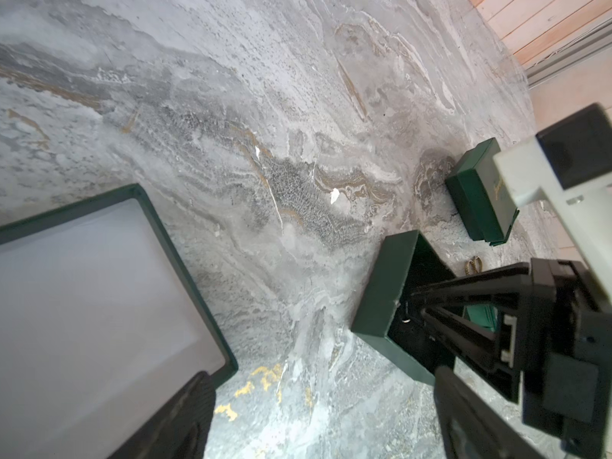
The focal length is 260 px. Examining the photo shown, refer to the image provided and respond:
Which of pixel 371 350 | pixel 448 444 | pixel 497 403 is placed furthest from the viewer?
pixel 497 403

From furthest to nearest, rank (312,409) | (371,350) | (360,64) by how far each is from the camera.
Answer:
(360,64) → (371,350) → (312,409)

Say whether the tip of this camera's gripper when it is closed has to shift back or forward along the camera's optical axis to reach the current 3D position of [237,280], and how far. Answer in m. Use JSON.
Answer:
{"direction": "forward", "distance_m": 0.047}

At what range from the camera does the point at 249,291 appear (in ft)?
0.469

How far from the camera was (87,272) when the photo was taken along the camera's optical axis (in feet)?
0.360

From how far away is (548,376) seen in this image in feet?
0.351

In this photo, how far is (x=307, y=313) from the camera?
16.0cm

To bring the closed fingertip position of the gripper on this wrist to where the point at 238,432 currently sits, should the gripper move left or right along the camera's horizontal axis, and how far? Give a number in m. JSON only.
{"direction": "left", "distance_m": 0.040}

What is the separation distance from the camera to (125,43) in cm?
13.2

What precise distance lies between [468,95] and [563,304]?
0.335 m

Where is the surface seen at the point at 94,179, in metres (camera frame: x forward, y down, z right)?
(0.116, -0.020, -0.089)

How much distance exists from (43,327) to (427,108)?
1.116 feet

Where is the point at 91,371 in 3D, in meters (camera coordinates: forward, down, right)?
(0.105, 0.052, -0.083)

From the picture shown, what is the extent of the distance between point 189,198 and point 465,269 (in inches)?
11.08

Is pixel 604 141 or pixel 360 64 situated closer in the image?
pixel 604 141

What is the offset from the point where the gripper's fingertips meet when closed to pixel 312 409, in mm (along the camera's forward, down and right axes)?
(57, 48, -3)

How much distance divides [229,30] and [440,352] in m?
0.258

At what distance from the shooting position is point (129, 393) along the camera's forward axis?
11.0 cm

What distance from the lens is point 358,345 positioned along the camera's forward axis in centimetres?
17.8

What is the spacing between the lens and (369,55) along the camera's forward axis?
23.9cm

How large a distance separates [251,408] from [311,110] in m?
0.179

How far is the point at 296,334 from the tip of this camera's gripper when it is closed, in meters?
0.061

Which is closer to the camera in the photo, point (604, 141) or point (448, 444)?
point (448, 444)

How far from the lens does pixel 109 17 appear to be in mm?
130

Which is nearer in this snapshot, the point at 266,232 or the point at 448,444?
the point at 448,444

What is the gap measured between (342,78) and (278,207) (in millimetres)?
124

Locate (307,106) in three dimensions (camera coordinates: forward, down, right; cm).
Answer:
(18.8, -8.3, 0.2)
